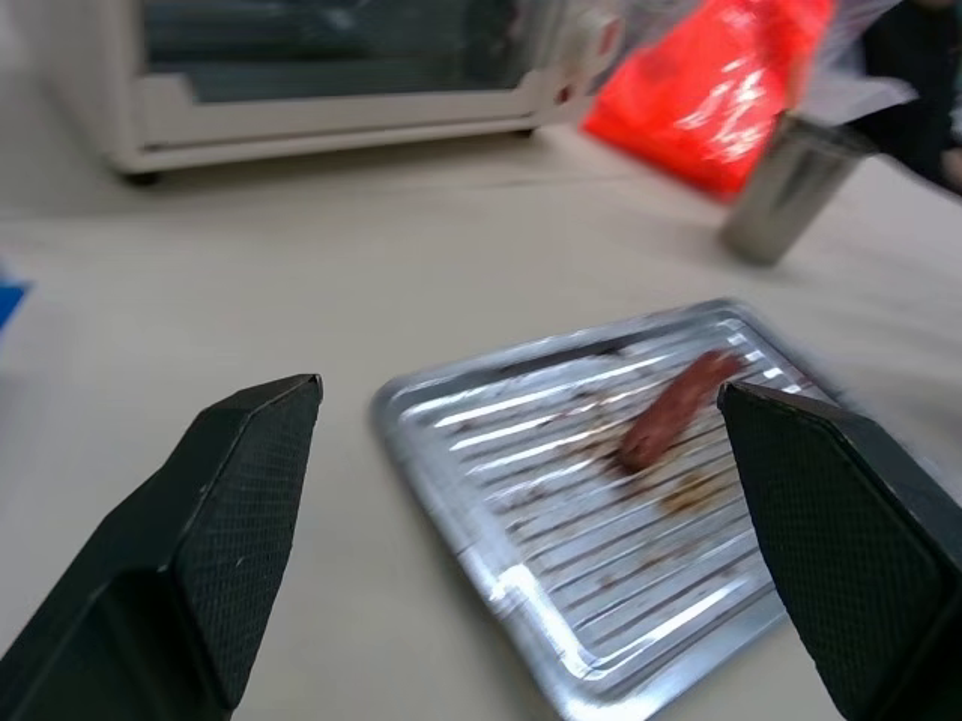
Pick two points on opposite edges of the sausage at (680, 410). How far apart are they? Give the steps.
True span ≈ 1.6 cm
Edges: (662, 393), (691, 420)
Span in pixels = √((691 − 662)² + (420 − 393)²) = 40 px
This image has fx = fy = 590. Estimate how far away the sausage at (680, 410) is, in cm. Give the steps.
Distance from the camera = focal length × true span / span in pixels = 590 × 1.6 / 40 = 23.6 cm
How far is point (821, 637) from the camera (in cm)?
7.3
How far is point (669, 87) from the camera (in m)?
0.46
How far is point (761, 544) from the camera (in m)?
0.09
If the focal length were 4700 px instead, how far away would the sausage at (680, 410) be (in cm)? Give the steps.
Distance from the camera = focal length × true span / span in pixels = 4700 × 1.6 / 40 = 188.0 cm
